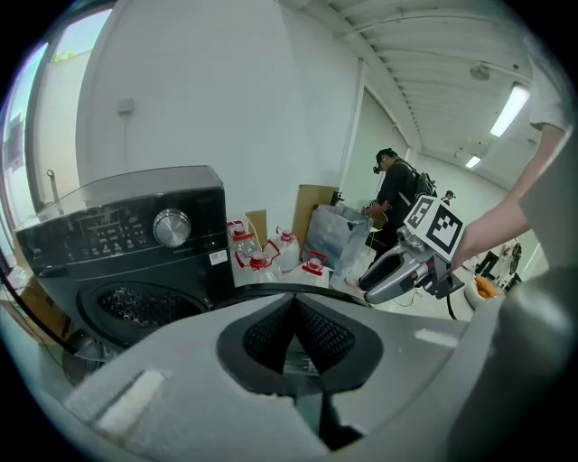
The distance between the camera and the spot at pixel (x=251, y=153) comes out to 87 cm.
For the spot at pixel (x=317, y=281) versus the spot at pixel (x=275, y=181), the deeper object is the spot at pixel (x=275, y=181).
From the viewpoint, the spot at pixel (x=331, y=286) is farther than the spot at pixel (x=266, y=197) by approximately 33 cm.
Measured point to point, the spot at pixel (x=266, y=197) and the spot at pixel (x=317, y=281) are 76 cm apart.
The spot at pixel (x=328, y=132) lies at roughly 116 cm from the camera.
In this image, the depth of the spot at pixel (x=248, y=217) is roughly 104 cm.
